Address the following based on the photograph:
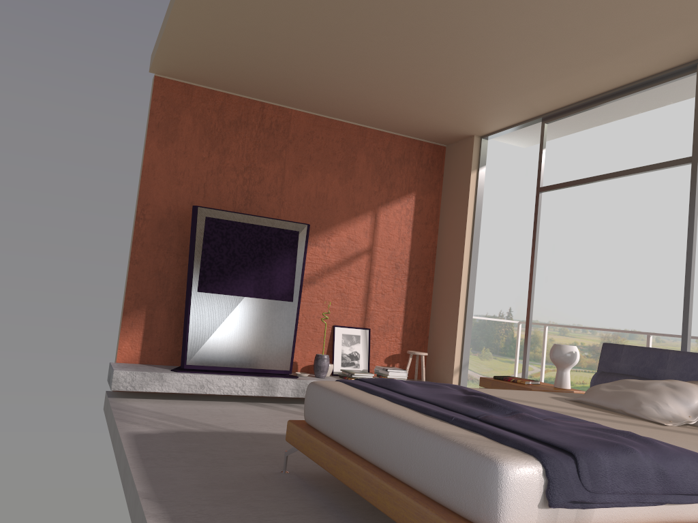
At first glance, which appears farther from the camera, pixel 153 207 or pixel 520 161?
pixel 520 161

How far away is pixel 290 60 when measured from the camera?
5384 millimetres

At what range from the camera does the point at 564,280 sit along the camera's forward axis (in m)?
22.6

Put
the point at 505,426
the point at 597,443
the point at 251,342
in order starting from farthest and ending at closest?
the point at 251,342, the point at 505,426, the point at 597,443

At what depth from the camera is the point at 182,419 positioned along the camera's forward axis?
4835 mm

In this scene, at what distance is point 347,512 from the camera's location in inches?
118

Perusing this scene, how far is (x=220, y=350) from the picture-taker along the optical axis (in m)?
5.77

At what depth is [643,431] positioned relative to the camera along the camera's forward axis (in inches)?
113

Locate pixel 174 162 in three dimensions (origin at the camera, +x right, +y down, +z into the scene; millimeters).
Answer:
(-1763, -1004, 6118)

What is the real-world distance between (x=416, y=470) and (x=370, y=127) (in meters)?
5.26

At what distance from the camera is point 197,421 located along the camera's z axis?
4.79 meters

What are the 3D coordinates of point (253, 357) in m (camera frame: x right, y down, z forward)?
(-0.93, 0.94, 5.90)

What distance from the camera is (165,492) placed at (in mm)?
3024

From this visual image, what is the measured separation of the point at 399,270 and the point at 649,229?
59.6 ft

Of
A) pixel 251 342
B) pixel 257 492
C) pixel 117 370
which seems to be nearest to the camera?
pixel 257 492

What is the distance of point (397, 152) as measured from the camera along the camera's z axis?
23.6 ft

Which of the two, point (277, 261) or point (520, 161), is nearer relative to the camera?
point (277, 261)

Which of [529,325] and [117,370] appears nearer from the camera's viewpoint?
[117,370]

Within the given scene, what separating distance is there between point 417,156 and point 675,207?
18285 millimetres

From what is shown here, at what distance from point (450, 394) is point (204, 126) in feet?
13.8

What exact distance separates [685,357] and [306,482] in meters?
2.55

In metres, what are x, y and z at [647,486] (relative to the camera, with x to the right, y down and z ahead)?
(1.07, 0.81, 2.17)

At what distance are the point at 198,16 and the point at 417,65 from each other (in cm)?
185
